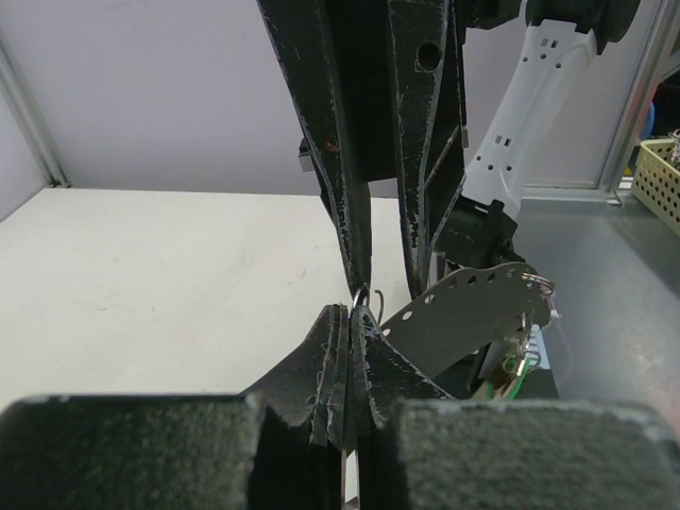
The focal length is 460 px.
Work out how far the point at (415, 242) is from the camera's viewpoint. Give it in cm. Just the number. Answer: 15.0
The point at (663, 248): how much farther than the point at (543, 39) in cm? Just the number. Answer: 18.1
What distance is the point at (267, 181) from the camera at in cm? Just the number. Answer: 85.0
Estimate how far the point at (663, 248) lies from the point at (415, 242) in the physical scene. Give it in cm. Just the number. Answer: 63.6
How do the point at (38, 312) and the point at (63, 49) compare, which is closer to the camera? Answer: point at (38, 312)
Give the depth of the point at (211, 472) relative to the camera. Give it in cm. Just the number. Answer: 3.1
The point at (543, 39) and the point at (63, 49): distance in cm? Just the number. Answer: 72.5
